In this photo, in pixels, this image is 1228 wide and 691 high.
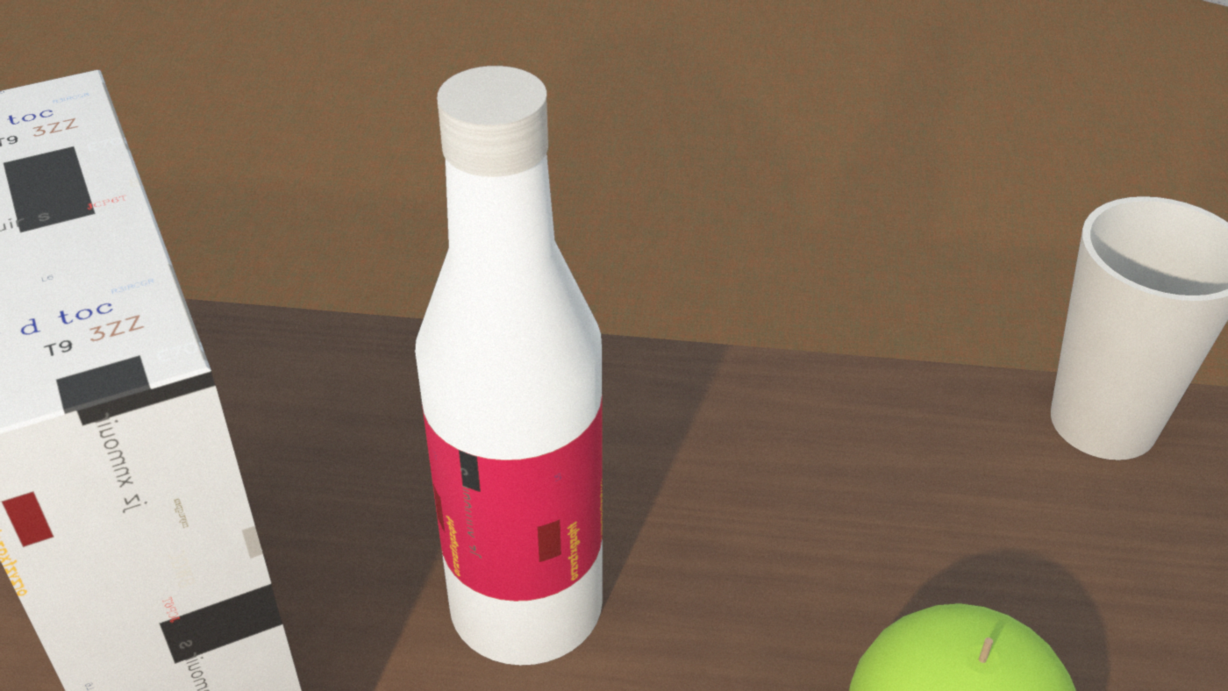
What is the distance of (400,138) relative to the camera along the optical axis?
2.164m

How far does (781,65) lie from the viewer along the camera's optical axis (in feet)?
7.671

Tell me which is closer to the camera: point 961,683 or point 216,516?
point 216,516

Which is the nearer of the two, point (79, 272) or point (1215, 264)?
point (79, 272)

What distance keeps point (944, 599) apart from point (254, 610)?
0.273 m

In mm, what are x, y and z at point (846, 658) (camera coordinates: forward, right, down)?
(502, 88, 119)

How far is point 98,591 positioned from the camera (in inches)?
13.97

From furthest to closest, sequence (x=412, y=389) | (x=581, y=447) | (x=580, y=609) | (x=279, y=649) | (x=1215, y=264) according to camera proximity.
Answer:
1. (x=412, y=389)
2. (x=1215, y=264)
3. (x=580, y=609)
4. (x=581, y=447)
5. (x=279, y=649)

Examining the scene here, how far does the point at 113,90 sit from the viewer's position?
2.267 meters

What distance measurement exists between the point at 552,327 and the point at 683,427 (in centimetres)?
20.0

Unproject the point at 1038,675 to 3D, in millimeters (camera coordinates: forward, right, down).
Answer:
(419, 135, 105)

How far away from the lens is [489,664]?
500mm

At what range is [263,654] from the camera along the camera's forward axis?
0.402 metres

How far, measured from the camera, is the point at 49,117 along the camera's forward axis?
0.405 m

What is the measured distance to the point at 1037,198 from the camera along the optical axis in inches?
80.80

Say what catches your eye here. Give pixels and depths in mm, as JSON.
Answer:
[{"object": "cup", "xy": [1137, 326], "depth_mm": 518}]

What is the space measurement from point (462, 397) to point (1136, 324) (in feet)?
0.905

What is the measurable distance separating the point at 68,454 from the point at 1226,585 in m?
0.435
